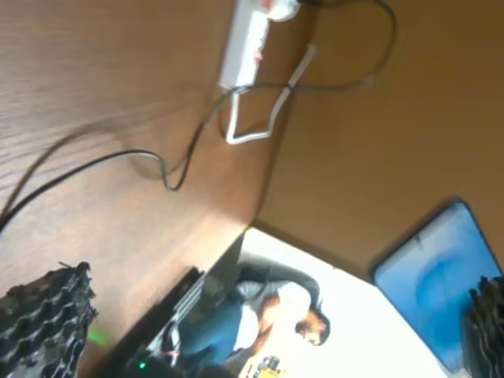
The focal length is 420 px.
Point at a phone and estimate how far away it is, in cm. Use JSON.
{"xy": [426, 275], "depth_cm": 27.3}
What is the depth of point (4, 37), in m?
0.23
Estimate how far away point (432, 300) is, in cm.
27.9
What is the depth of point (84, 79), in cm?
30.4
